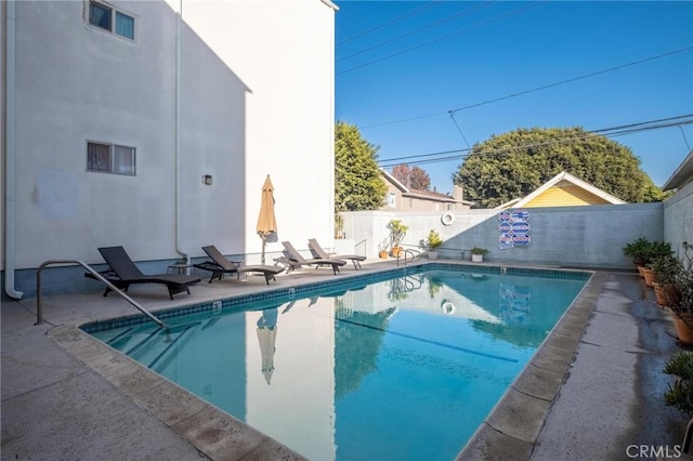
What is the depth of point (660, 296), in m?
5.701
